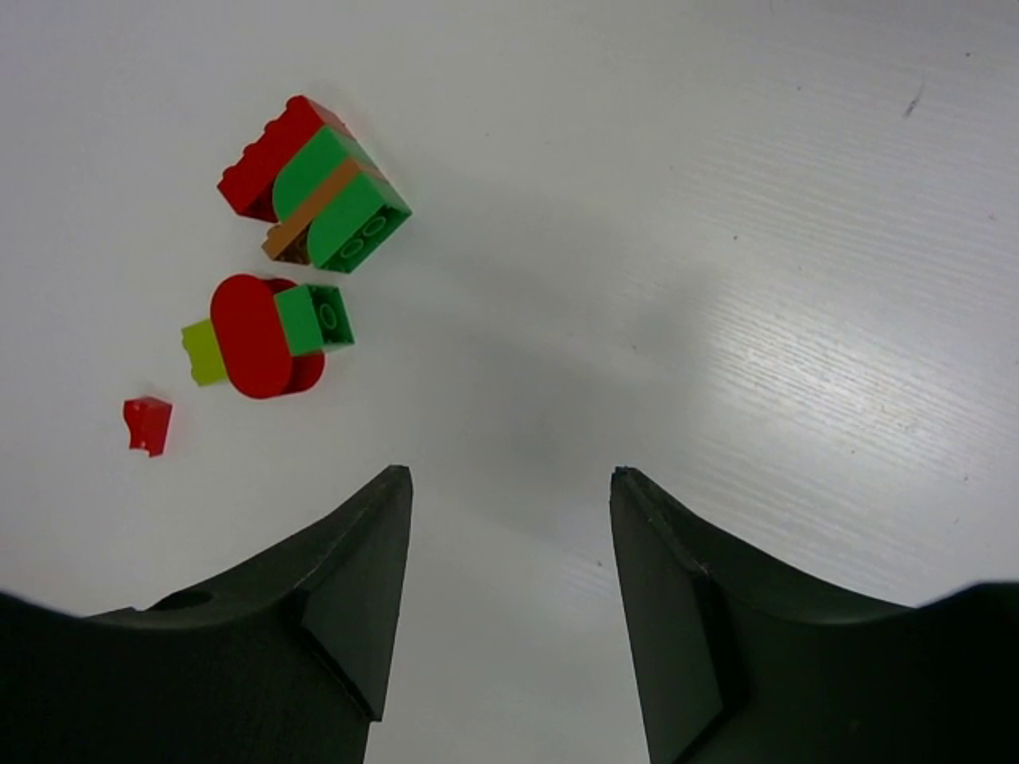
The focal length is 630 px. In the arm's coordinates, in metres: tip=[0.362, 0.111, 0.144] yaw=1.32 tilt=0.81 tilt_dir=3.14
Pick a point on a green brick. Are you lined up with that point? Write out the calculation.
Green brick: pixel (312, 317)
Spot straight below the gripper: (596, 410)
Error right in the picture ≈ -0.131 m
Error up in the picture ≈ 0.046 m
Picture right, in the arm's axes = (cos(yaw), sin(yaw)) = (cos(1.32), sin(1.32)) = (0.248, 0.969)
Picture up, in the arm's axes = (-sin(yaw), cos(yaw)) = (-0.969, 0.248)
Move = error right · picture right + error up · picture up = -0.131 · (0.248, 0.969) + 0.046 · (-0.969, 0.248) = (-0.077, -0.116) m
New position = tip + move = (0.362, 0.111) + (-0.077, -0.116) = (0.285, -0.005) m
Distance to move = √((-0.077)² + (-0.116)²) = 0.139 m
Lined up (within 0.02 m)? 0.139 ≥ 0.02, so no
